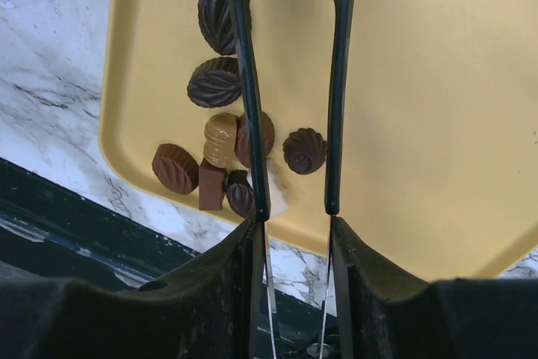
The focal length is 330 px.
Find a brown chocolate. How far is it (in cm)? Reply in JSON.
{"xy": [220, 131], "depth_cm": 18.7}
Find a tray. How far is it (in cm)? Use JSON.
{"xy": [484, 121], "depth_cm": 19.4}
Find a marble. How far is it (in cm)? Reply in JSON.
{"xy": [48, 33], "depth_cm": 17.8}
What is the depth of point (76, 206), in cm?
25.5
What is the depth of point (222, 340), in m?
0.077
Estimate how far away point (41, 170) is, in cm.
23.5
